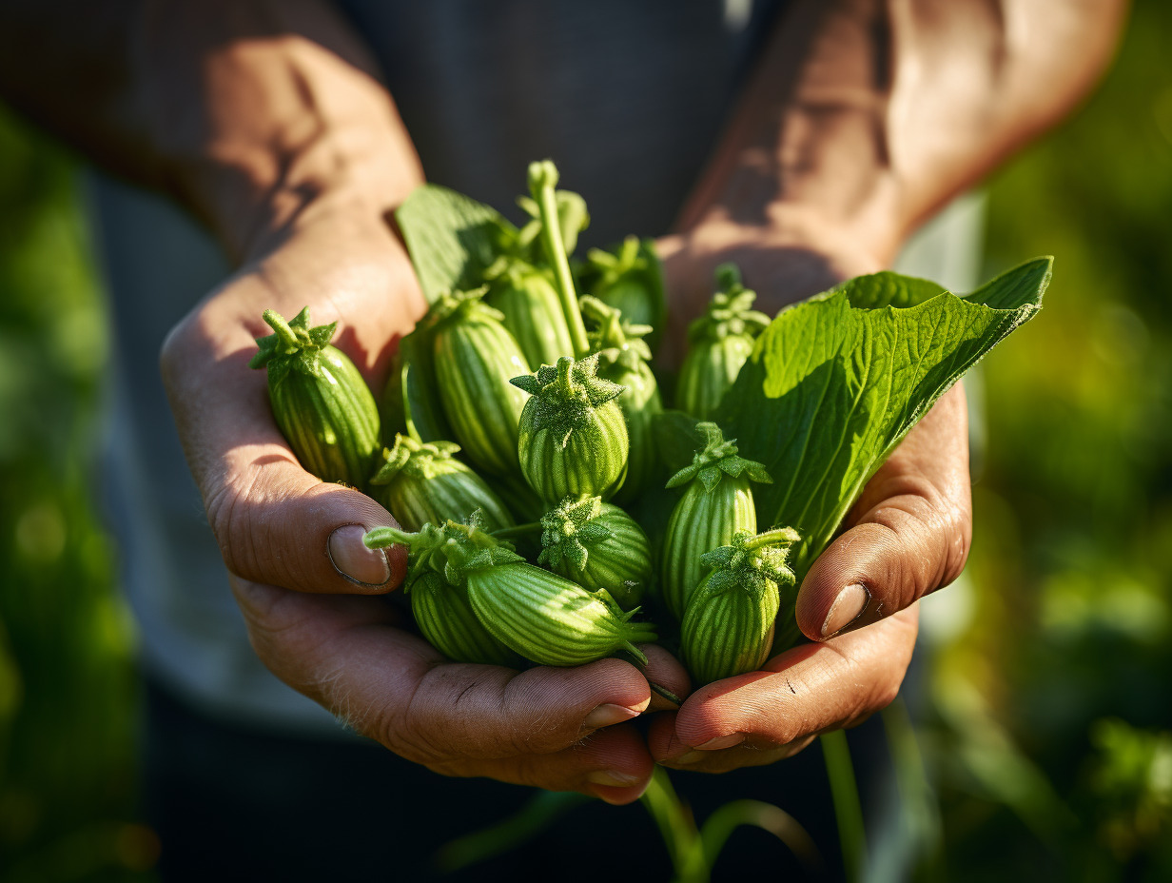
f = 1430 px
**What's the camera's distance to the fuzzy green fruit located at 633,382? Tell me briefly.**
It's 34.6 cm away.

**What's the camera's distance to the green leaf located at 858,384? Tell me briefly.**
It's 33.3 cm away.

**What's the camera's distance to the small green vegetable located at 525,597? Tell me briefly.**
It's 30.1 cm away.

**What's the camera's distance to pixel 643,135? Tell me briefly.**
It's 46.2 cm away.

